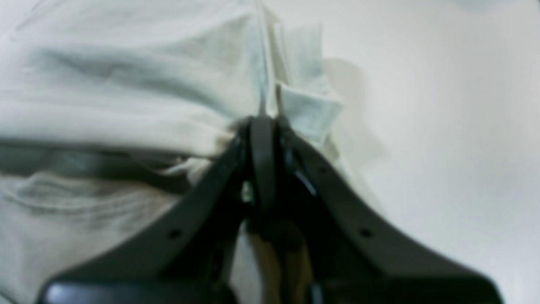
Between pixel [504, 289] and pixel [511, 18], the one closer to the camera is pixel [504, 289].
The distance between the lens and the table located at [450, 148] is 108 millimeters.
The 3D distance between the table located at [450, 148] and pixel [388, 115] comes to 31 millimeters.
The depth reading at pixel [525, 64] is 113 millimeters.
